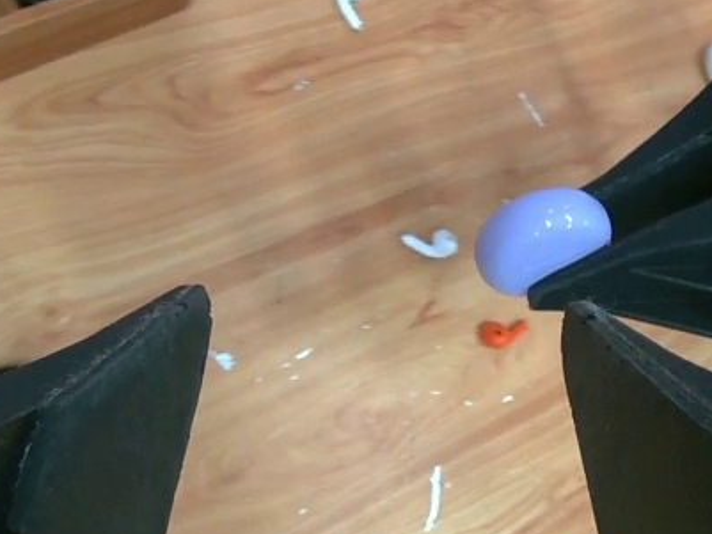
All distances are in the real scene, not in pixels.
Distance (point [478, 15], point [354, 100]): 114 mm
point [171, 373] distance to camera: 131 mm
point [167, 84] depth from viewpoint: 371 mm
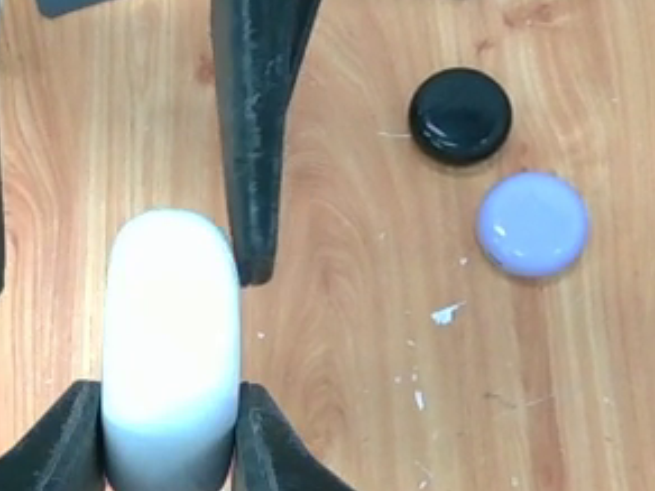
Distance (point [629, 16], point [97, 200]): 287 mm
point [241, 223] distance to camera: 143 mm
point [99, 315] depth from viewpoint: 412 mm
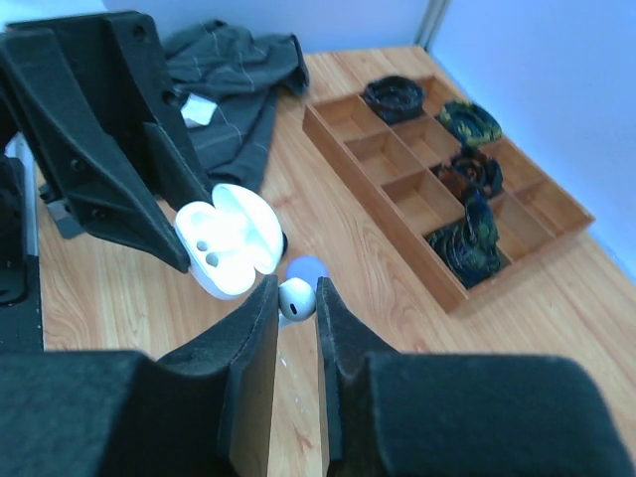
Distance (point [130, 52], point [591, 217]): 581 mm
point [123, 261] distance to camera: 427 mm
point [80, 149] depth from viewpoint: 174 mm
